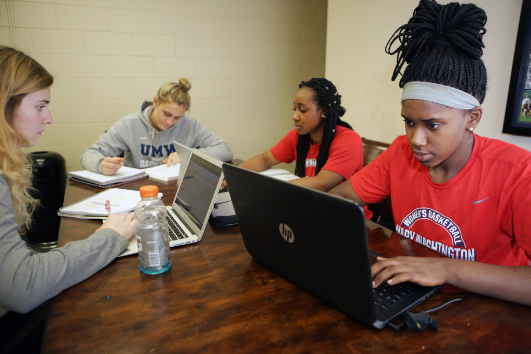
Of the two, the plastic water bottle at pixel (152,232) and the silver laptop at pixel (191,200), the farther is the silver laptop.
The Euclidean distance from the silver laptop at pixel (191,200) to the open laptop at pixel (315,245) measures 0.54 m.
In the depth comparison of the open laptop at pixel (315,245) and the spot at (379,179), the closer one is the open laptop at pixel (315,245).
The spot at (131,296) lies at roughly 0.88 m from the camera.
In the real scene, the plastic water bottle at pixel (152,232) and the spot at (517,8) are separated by 1.44 m, point to point.
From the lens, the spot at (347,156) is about 1.74 m away.
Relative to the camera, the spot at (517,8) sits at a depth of 1.54 m.
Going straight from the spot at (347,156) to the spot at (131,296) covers 1.08 m.
